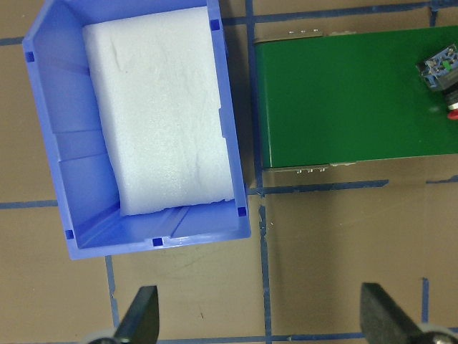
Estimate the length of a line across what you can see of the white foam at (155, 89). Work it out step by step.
Physical span ~ 25.3 cm
Edges: (144, 16), (174, 206)
Span in the image = sqrt((174 - 144)**2 + (206 - 16)**2) = 192 px
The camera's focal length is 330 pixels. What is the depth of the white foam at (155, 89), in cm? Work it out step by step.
Depth = focal length * physical span / span in the image = 330 * 25.3 / 192 = 43.5 cm
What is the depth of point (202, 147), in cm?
44.7
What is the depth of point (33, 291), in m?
0.527
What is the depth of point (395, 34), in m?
0.381
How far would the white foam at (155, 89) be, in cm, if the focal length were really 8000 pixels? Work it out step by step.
Depth = focal length * physical span / span in the image = 8000 * 25.3 / 192 = 1054.2 cm
